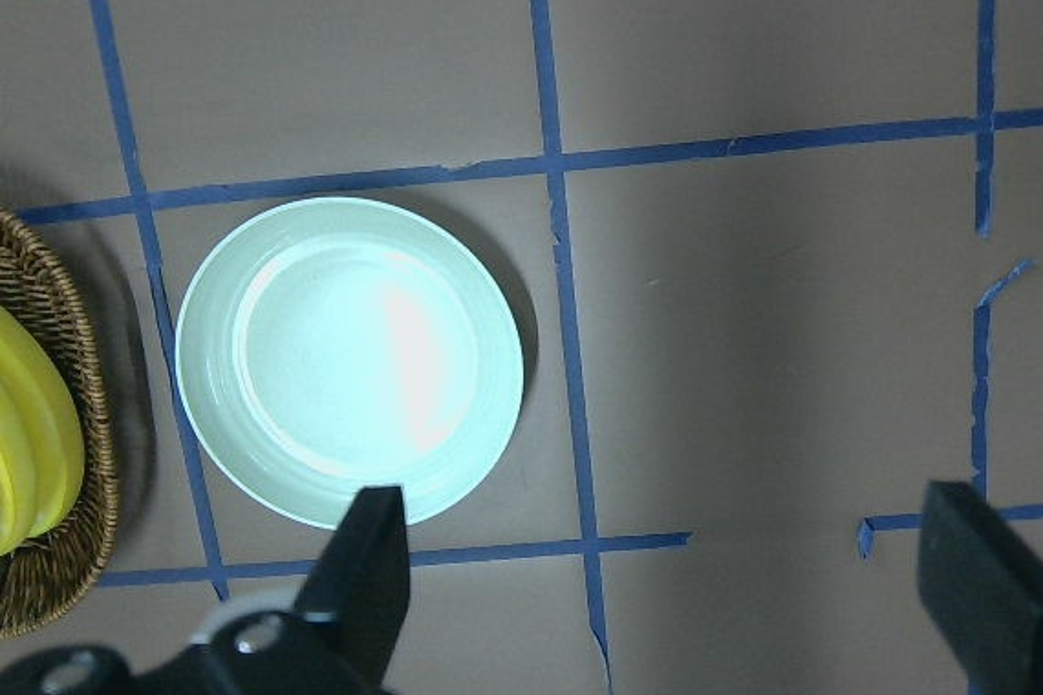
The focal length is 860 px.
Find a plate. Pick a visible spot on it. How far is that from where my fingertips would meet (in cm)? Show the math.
Where the fingertips would meet: pixel (661, 507), depth ≈ 15.9 cm
Plate: pixel (348, 344), depth ≈ 49.9 cm
Ahead = object depth - fingertip depth = 49.9 - 15.9 = 34.0 cm
Right of the fingertips ≈ -15.8 cm
Down from the fingertips ≈ -1.3 cm
Distance = sqrt(ahead^2 + right^2 + down^2) = sqrt(34.0^2 + (-15.8)^2 + (-1.3)^2) = 37.5 cm
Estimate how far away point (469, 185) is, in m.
0.484
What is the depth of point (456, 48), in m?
0.468
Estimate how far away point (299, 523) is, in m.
0.531
